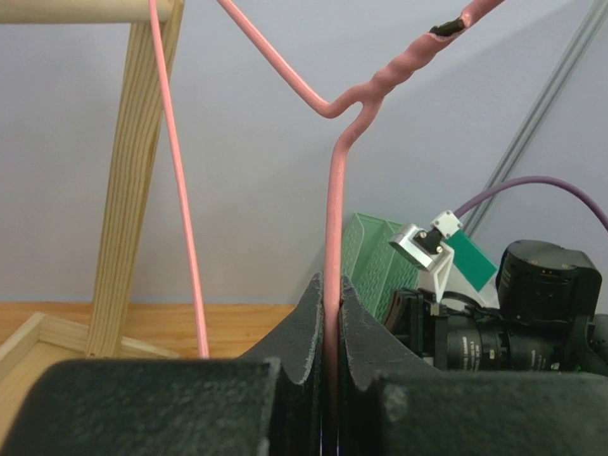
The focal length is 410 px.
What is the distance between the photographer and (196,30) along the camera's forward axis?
0.637 meters

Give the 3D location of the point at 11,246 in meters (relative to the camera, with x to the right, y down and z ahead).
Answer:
(-0.485, 0.031, 0.713)

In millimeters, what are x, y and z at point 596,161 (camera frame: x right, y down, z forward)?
(627, -142, 830)

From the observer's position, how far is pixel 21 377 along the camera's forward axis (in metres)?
0.635

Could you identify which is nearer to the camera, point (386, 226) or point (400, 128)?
point (400, 128)

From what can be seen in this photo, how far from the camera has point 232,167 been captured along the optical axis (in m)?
0.775

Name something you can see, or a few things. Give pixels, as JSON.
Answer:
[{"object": "pink wire hanger", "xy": [334, 209]}]

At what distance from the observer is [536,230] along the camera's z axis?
0.929m

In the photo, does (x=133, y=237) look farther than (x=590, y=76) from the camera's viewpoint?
No

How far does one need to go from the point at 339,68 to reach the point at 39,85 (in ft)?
1.535

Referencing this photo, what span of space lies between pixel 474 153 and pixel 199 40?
2.171 feet

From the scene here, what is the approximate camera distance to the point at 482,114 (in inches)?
35.87

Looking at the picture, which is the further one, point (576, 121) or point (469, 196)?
point (469, 196)

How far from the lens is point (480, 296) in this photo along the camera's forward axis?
0.813 meters

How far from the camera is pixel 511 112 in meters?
0.936

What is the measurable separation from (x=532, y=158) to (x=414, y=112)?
0.351 meters

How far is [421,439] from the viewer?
0.096 feet

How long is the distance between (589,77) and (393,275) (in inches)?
24.51
